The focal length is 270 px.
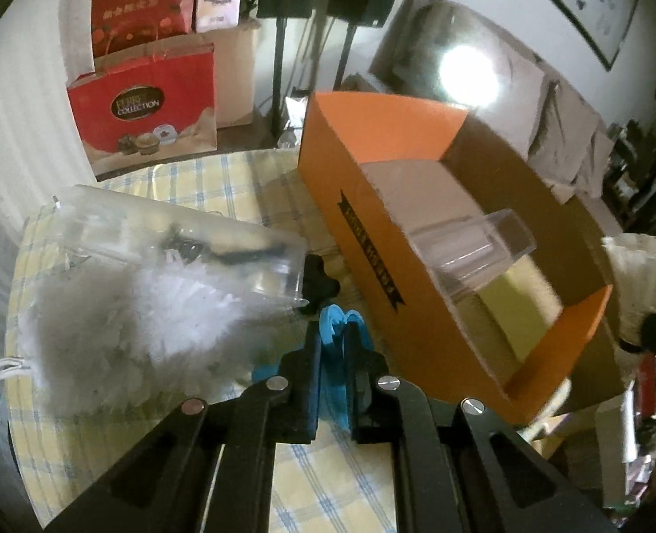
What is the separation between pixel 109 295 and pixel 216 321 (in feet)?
0.213

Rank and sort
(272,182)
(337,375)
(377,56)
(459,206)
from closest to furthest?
1. (337,375)
2. (272,182)
3. (459,206)
4. (377,56)

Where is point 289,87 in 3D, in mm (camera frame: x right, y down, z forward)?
(-145, -658, 851)

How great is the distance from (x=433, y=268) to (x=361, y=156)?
151 mm

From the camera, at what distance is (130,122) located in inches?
14.81

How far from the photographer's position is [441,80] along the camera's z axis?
62.5cm

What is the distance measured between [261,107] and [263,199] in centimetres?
83.8

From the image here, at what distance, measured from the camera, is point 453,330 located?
0.398 feet

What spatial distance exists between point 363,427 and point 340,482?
0.414ft

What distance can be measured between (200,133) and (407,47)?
758mm

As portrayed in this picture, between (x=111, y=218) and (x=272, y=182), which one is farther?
(x=272, y=182)

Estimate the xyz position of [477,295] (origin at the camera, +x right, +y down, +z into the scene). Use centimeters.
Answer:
(9.0, 1.8, 14.8)

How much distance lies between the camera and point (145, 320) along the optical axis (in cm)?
11.6

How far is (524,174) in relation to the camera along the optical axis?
262mm

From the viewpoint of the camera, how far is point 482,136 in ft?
0.962

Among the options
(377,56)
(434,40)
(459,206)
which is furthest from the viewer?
(377,56)

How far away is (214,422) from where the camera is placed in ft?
0.207

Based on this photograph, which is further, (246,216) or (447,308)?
(246,216)

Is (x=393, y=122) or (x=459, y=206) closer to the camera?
(x=393, y=122)

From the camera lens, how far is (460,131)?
317 millimetres

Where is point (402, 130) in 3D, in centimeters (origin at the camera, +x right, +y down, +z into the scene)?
(8.7, -15.9, 28.6)

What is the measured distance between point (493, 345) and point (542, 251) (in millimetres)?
225

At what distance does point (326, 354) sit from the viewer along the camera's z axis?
112mm
